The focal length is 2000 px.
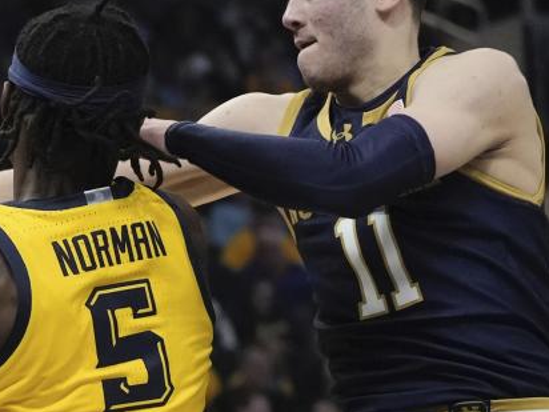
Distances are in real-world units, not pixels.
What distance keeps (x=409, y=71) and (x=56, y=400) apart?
1372 millimetres

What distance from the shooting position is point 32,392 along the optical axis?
3.88m

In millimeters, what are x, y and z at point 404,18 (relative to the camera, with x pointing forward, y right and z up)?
(4835, 312, 453)

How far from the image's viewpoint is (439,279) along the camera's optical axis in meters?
4.62

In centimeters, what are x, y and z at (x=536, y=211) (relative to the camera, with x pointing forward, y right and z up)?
(473, 61, -1)

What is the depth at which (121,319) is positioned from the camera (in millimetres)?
3953

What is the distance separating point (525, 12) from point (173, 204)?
16.2m

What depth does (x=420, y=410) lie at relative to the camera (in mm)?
4583

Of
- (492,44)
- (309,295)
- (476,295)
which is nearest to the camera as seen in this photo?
(476,295)

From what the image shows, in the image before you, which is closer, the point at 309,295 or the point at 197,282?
the point at 197,282

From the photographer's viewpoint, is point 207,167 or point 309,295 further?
point 309,295

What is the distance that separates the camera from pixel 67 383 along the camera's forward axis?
3877 millimetres

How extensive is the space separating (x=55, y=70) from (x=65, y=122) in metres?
0.11

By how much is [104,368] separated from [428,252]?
3.34 ft

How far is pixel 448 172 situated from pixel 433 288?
272 millimetres

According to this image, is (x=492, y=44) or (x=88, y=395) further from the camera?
(x=492, y=44)

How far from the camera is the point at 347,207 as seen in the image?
169 inches

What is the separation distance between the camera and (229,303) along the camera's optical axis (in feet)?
44.1

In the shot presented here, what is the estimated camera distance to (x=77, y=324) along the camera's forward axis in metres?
3.89

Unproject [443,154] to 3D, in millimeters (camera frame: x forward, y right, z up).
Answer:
(4435, 372, 115)

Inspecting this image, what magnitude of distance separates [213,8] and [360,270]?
49.7 ft

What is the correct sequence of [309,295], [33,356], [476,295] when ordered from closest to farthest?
1. [33,356]
2. [476,295]
3. [309,295]

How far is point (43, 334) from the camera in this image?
3.86m
